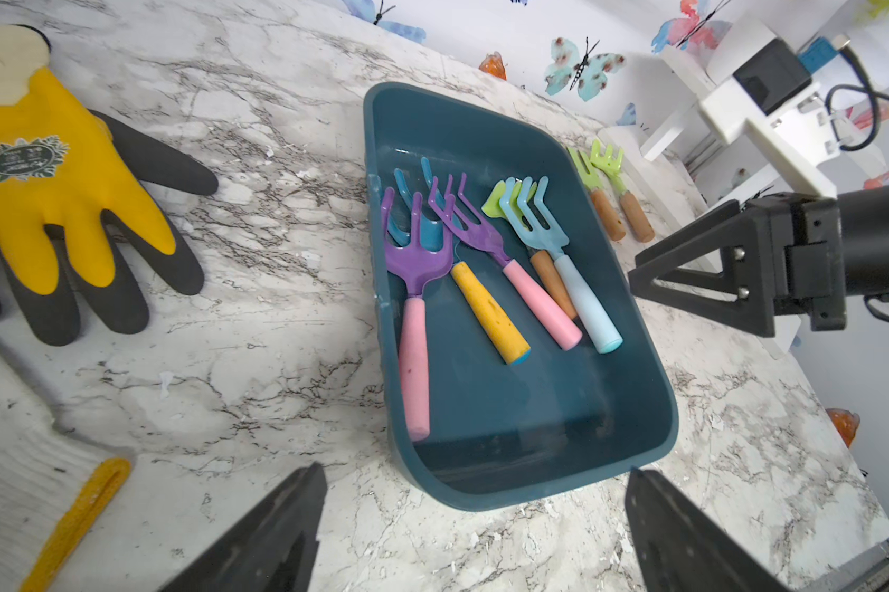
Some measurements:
Prompt: Between the yellow-and-black glove and the dark teal storage box near <548, 426>, which object is the closer one to the gripper's fingertips?
Response: the dark teal storage box

Prompt: Would a straight-line move of 70cm from the gripper's fingertips be too short to reach the pink handle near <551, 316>? (Y/N)
Response: N

